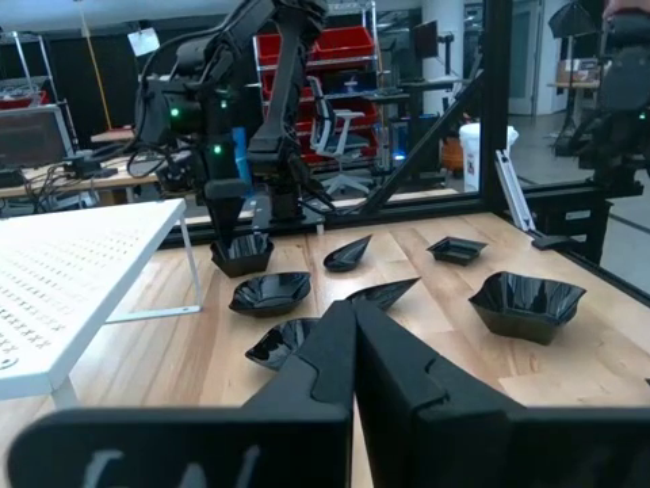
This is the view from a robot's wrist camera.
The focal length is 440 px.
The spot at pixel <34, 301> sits 26.0 cm from the camera.
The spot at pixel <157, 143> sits 54.8 cm from the camera.
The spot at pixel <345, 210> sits 76.9 cm from the camera.
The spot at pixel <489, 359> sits 38.4 cm from the camera.
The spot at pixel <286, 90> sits 71.4 cm from the camera.
